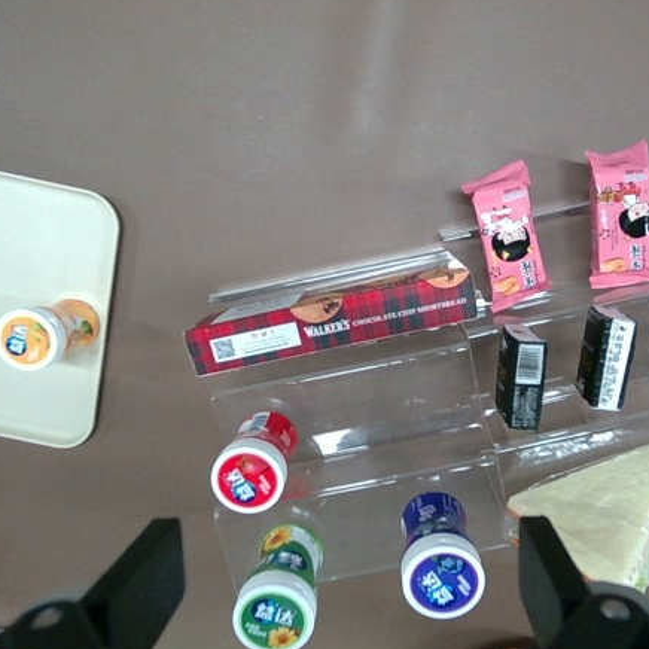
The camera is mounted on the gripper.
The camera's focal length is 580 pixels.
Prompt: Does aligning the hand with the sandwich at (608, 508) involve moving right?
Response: yes

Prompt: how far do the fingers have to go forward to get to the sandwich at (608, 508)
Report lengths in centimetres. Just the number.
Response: 23.8

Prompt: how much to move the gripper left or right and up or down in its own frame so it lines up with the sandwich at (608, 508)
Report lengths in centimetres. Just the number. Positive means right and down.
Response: (16.1, 10.7)

